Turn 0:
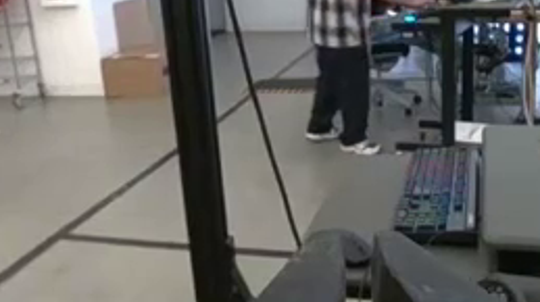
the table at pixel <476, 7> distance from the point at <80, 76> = 3.71 m
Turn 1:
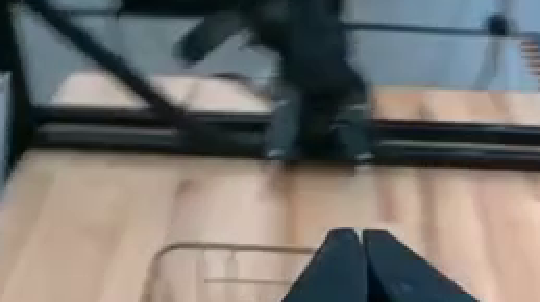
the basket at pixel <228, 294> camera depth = 0.67 m
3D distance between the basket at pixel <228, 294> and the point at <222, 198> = 0.14 m
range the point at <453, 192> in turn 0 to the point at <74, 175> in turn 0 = 3.45 m
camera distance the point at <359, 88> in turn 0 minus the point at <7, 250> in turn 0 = 0.71 m
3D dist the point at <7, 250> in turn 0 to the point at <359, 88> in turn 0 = 2.15 m
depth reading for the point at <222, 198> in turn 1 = 0.78 m
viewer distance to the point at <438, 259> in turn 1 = 0.71 m
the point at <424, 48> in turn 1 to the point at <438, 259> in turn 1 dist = 2.21 m
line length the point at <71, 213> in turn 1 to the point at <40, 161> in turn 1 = 0.11 m
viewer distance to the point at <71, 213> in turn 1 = 0.76 m
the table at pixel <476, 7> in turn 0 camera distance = 3.54 m
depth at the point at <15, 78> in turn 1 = 0.79 m
